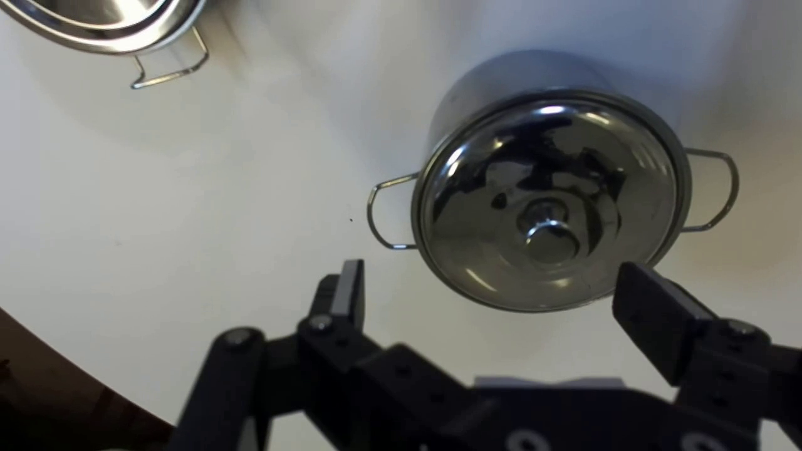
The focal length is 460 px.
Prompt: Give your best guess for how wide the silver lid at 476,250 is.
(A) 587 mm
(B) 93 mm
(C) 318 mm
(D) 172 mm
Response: B

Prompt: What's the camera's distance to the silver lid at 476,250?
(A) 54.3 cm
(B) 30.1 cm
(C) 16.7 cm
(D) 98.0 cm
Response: C

